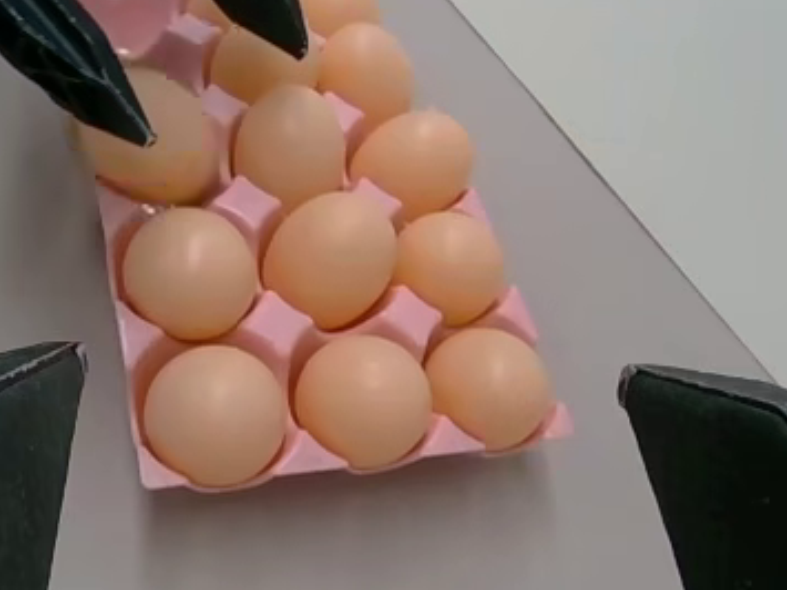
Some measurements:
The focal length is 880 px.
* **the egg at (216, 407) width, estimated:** 0.039 metres
